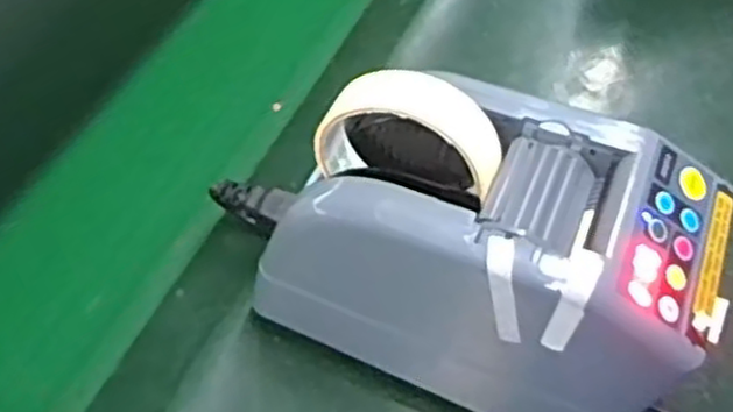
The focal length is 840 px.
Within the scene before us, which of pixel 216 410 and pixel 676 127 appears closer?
pixel 216 410

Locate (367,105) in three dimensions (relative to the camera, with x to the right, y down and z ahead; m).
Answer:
(0.000, -0.046, 0.377)

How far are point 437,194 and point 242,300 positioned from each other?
0.165m

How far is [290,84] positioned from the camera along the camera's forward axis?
0.605m

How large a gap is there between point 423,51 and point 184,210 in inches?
8.77

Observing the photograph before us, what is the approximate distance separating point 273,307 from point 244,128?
0.163m

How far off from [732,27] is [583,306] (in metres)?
0.418

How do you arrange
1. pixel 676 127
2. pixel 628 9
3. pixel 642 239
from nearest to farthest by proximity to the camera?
pixel 642 239
pixel 676 127
pixel 628 9

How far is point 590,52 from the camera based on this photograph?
64.4 centimetres

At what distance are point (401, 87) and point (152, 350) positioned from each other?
21.7 cm

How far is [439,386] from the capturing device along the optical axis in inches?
17.46

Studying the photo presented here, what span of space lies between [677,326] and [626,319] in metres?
0.021

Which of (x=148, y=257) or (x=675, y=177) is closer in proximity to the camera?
(x=675, y=177)

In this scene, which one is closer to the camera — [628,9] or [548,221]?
[548,221]

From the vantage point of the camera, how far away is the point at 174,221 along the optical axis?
20.70 inches

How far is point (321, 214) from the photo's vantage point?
403mm

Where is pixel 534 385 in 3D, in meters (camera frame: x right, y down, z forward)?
(0.080, 0.086, 0.408)

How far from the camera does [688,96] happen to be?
61.4cm

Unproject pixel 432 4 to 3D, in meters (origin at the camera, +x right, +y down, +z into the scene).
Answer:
(0.053, -0.162, 0.666)

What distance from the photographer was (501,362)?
402 millimetres

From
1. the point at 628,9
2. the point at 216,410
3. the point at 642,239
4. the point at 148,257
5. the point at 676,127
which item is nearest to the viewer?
the point at 642,239

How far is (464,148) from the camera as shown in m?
0.374

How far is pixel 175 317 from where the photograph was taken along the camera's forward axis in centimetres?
48.4
